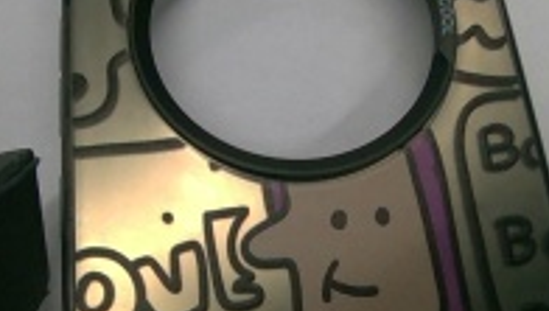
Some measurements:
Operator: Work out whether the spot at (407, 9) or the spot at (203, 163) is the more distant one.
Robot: The spot at (407, 9) is the more distant one.
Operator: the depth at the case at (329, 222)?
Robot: I'd say 0.093 meters.
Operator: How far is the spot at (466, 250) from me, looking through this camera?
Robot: 0.093 meters.
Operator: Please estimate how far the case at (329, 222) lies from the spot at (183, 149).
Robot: roughly 0.025 meters
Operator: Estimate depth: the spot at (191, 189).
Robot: Around 0.093 meters.
